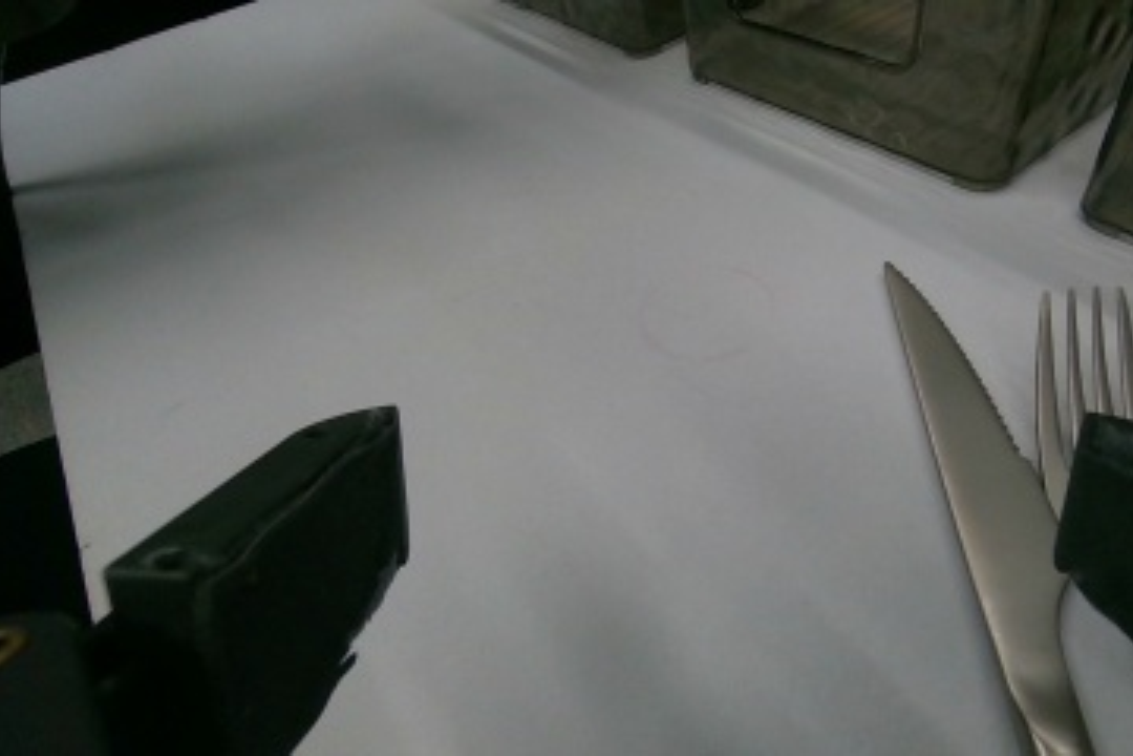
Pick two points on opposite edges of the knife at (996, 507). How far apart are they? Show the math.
Actual span ≈ 2.1 cm
Edges: (954, 520), (1044, 493)
Span in pixels = √((1044 − 954)² + (520 − 493)²) = 94 px
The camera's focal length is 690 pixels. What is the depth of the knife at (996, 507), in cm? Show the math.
Depth = focal length × actual span / span in pixels = 690 × 2.1 / 94 = 15.4 cm
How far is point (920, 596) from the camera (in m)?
0.141
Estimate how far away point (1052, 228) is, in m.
0.202
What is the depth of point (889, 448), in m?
0.164
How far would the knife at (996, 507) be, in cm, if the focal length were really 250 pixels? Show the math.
Depth = focal length × actual span / span in pixels = 250 × 2.1 / 94 = 5.6 cm
